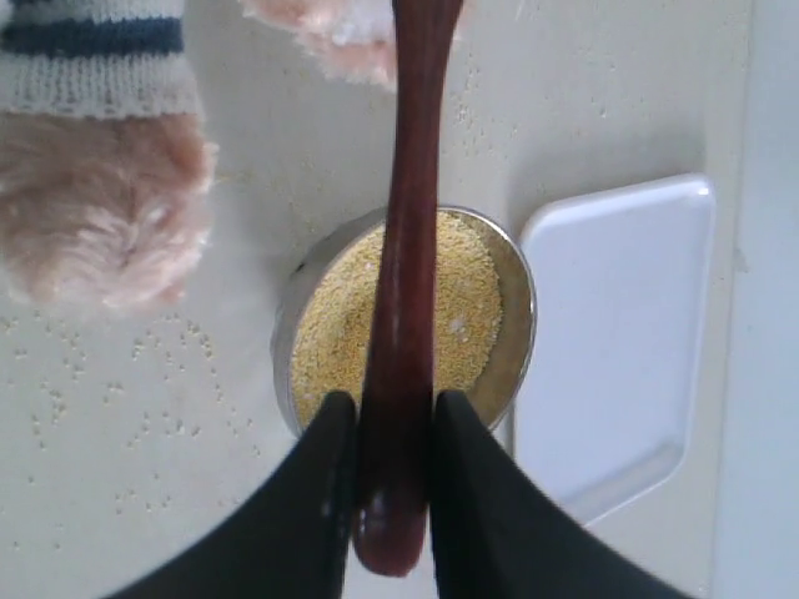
Input: Work out where to send the fingers, relative to themselves, to reach the wooden spoon.
Output: 0.1 cm right / 1.6 cm up / 0.8 cm back
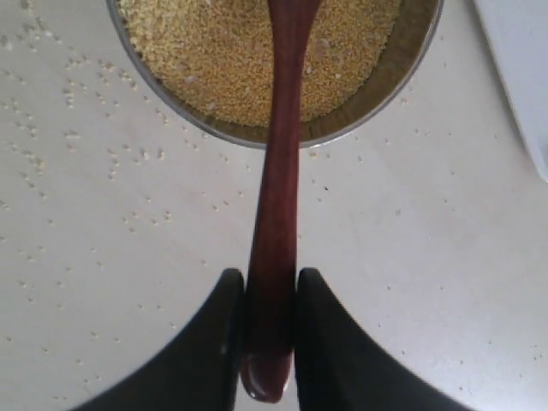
Input: Work out where to send the fingers, relative to themselves, to reach the spoon.
Output: 0.1 cm left / 0.6 cm down / 2.0 cm back
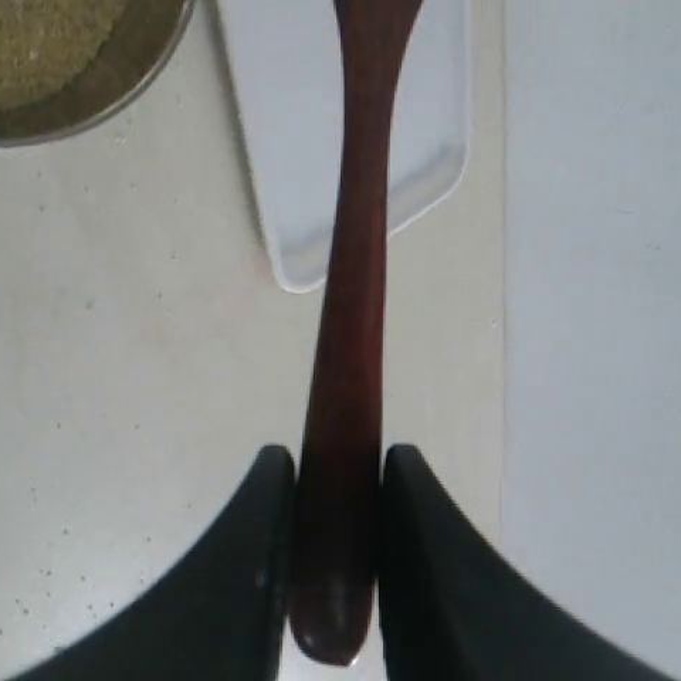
Input: Work out where to send the fingers, relative to themselves, to reach the steel bowl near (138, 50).
Options: 6.4 cm right / 7.1 cm up / 14.1 cm forward | 6.4 cm left / 7.1 cm down / 14.1 cm forward | 6.4 cm right / 7.1 cm down / 14.1 cm forward | 6.4 cm left / 7.1 cm up / 14.1 cm forward
Output: 6.4 cm left / 7.1 cm up / 14.1 cm forward
